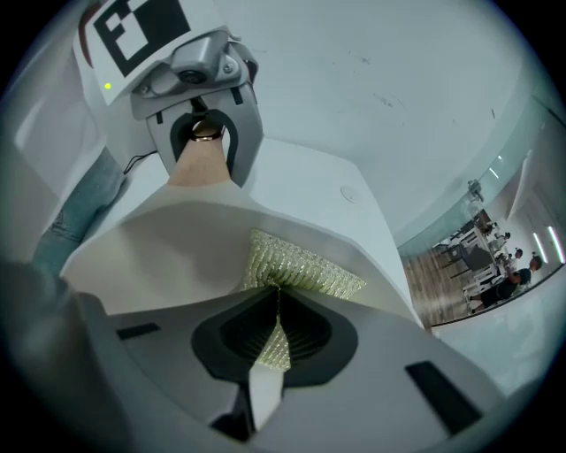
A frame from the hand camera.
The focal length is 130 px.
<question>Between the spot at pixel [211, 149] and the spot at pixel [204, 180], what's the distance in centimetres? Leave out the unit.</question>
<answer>3.2</answer>
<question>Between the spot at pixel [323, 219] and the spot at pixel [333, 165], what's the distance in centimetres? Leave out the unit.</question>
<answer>22.1</answer>
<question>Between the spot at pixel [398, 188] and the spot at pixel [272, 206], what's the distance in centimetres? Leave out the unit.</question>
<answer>70.7</answer>
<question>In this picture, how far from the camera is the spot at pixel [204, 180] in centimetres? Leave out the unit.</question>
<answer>9.9</answer>
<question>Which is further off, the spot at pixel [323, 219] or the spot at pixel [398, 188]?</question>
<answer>spot at pixel [398, 188]</answer>
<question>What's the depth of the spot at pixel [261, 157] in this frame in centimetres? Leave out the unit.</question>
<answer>31.3</answer>
